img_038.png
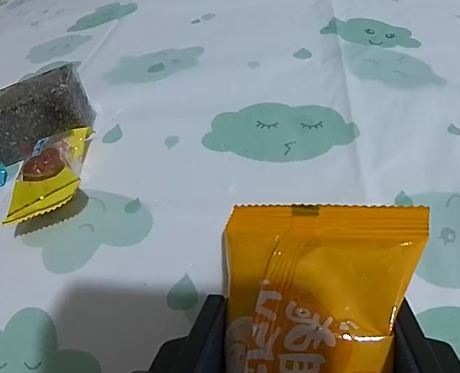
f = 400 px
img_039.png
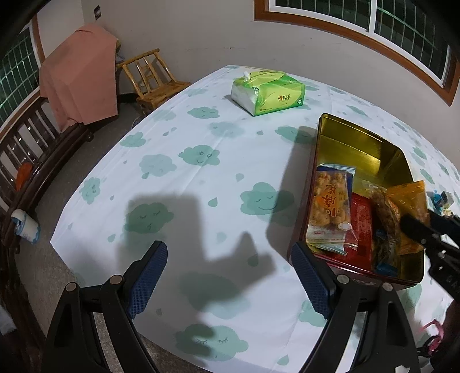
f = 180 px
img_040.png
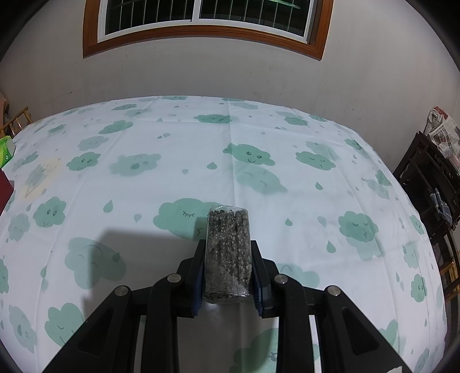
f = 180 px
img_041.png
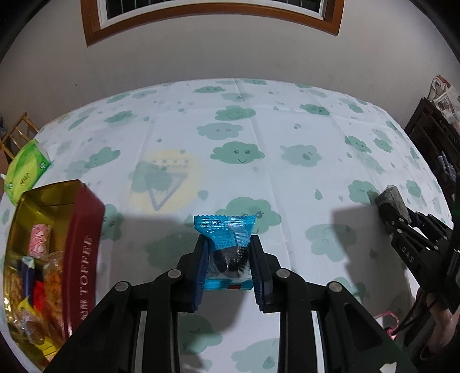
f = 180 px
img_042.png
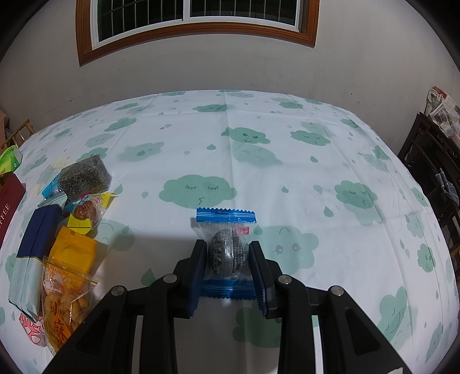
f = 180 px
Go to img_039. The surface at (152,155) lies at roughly 27.0 centimetres from the camera.
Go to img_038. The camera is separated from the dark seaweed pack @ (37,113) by 19.1 centimetres.
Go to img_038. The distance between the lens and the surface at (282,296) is 10.2 centimetres.
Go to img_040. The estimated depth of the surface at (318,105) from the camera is 94.9 centimetres.
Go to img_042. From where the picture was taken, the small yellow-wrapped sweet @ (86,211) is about 12.0 centimetres away.
